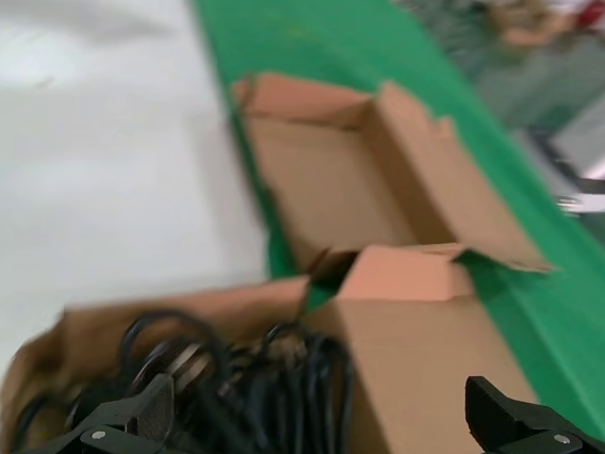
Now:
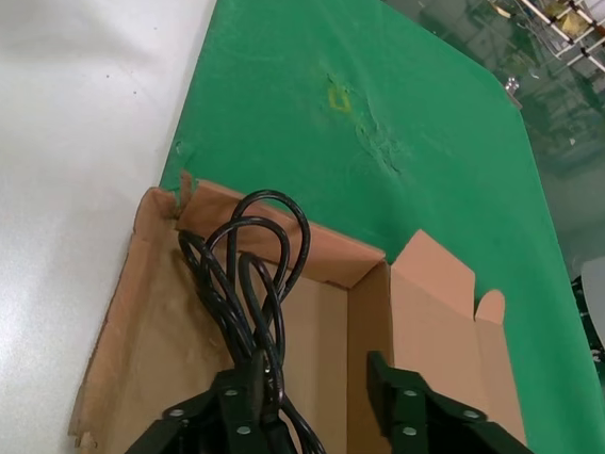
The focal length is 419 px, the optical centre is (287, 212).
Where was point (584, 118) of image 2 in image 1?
[462, 33]
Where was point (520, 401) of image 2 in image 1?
[484, 175]
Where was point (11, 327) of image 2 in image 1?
[195, 175]
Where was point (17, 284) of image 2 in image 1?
[184, 155]
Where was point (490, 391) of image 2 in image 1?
[464, 171]
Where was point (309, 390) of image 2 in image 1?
[363, 181]
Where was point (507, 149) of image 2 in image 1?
[413, 41]
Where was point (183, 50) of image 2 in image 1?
[187, 21]
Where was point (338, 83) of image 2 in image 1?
[288, 21]
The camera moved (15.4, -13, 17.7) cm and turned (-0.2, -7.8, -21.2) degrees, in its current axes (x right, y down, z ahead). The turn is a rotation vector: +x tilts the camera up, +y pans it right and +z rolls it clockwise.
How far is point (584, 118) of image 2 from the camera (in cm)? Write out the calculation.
Match in image 1: (462, 33)
Lens distortion: small
Corrected for the turn = (462, 33) rotated by (0.2, 7.8, 21.2) degrees = (592, 109)
Shift in y = 109 - 118 = -9 px, too small to triangulate
Estimated depth ≈ 344.7 cm
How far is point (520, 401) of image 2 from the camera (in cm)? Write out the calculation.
Match in image 1: (484, 175)
Lens distortion: small
Corrected for the turn = (484, 175) rotated by (0.2, 7.8, 21.2) degrees = (558, 261)
Shift in y = 261 - 401 = -140 px
Pixels from centre = 261 - 212 = 49 px
Depth = (focal length * move down - pixels from centre * move ahead) / shift = (419 * (-13) - 49 * 17.7) / (-140) = (-5447 - 867.3) / (-140) = -6314.3 / (-140) = 45.1 cm
